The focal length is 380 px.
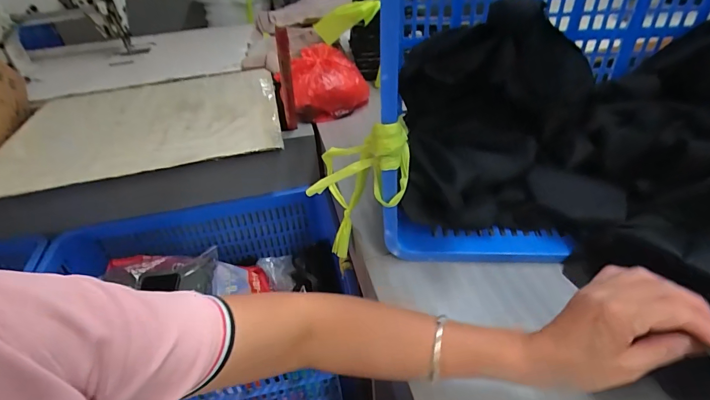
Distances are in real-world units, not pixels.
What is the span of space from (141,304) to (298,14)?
1.220 m

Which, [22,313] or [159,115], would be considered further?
[159,115]

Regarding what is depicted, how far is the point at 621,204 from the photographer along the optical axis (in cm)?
48.9

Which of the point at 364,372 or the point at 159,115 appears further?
the point at 159,115

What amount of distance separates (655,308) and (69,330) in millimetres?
386

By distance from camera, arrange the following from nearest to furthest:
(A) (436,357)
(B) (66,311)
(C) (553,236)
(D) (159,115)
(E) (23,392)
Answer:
1. (E) (23,392)
2. (B) (66,311)
3. (A) (436,357)
4. (C) (553,236)
5. (D) (159,115)

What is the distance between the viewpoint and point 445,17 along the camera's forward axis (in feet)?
2.043

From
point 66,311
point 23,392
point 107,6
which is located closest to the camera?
point 23,392

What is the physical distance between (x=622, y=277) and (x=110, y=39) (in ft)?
4.866

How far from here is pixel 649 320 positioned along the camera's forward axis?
287mm

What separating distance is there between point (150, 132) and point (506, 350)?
830 millimetres

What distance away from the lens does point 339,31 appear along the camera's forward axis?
0.960m

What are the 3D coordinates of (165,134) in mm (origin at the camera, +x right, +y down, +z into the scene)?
(-412, -143, 834)

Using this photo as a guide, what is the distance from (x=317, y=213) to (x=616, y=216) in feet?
1.998

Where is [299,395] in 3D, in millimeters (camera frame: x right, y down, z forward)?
(-106, 374, 740)

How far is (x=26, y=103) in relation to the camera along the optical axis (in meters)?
0.985

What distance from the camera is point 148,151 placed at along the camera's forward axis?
783mm

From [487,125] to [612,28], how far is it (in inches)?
11.10

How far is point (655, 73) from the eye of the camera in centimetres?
55.9

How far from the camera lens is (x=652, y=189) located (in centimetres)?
49.0

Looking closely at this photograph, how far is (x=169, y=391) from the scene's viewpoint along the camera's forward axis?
260mm

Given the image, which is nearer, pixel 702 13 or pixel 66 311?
pixel 66 311

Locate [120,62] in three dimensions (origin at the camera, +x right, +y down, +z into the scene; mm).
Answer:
(-758, -443, 1234)
